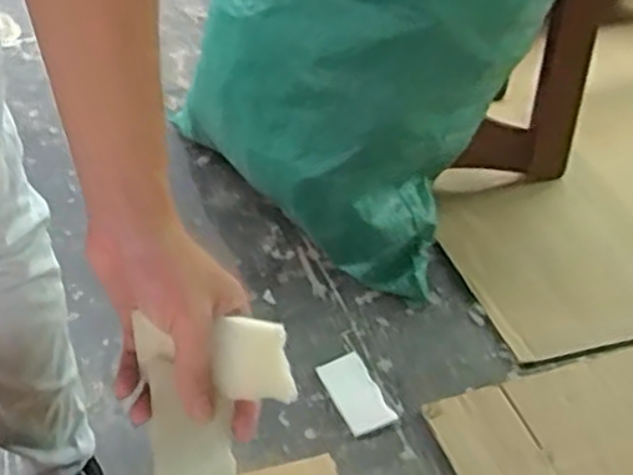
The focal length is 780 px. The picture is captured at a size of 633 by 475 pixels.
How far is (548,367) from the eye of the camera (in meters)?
1.087

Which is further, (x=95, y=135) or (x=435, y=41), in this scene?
(x=435, y=41)

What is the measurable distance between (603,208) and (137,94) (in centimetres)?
105.0

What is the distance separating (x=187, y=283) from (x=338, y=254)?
2.134 feet

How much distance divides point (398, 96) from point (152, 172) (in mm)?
620

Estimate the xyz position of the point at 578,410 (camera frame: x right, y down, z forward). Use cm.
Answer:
(31.7, 21.5, 104.1)

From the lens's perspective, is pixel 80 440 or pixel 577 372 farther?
pixel 577 372

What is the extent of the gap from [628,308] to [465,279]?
0.699ft

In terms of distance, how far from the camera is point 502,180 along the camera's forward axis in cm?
135.8

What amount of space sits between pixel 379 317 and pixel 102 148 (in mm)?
743

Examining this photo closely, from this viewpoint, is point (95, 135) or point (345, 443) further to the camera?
point (345, 443)

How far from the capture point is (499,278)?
1.224m

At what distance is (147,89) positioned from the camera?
43.6 cm

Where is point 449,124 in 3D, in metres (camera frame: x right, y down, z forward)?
(0.166, -0.147, 1.065)

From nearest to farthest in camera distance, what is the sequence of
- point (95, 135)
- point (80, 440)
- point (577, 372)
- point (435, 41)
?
1. point (95, 135)
2. point (80, 440)
3. point (435, 41)
4. point (577, 372)

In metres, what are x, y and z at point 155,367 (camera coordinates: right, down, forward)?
(-0.106, 0.085, 0.502)

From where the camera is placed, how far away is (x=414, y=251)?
1.178 m

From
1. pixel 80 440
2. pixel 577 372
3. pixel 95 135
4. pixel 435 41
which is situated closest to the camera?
pixel 95 135

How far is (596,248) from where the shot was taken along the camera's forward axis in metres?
1.248

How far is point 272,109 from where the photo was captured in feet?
3.418

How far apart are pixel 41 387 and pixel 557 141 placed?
0.908 metres

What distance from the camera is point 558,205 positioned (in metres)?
1.337

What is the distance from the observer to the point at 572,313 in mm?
1155
